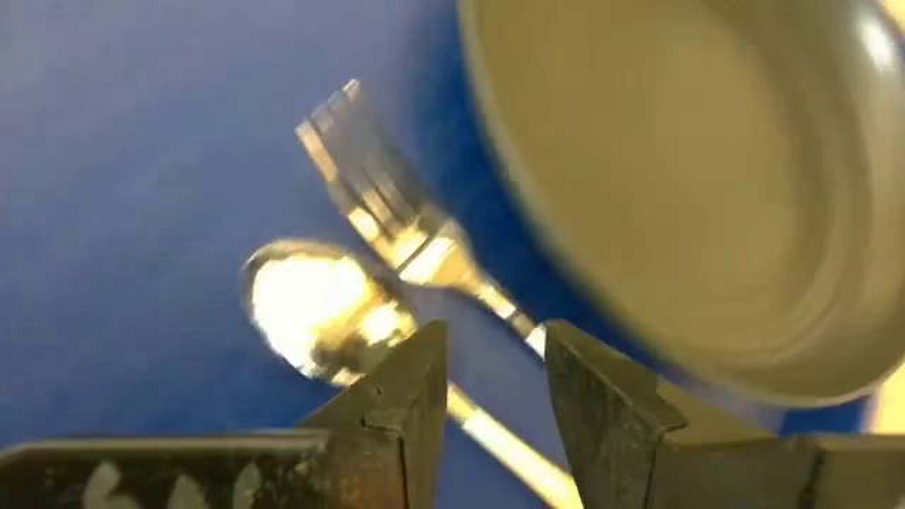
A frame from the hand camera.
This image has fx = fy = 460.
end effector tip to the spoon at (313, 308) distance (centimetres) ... 5.6
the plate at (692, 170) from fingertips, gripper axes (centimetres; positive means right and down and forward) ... 9.4, -2.3, 10.7
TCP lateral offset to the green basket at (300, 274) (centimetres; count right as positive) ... green basket not found
